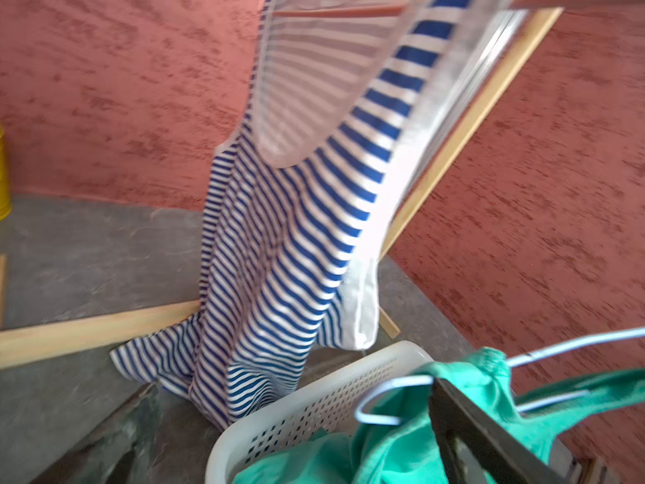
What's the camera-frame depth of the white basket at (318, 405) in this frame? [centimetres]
approximately 30.0 cm
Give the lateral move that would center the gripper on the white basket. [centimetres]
2.5 cm to the right
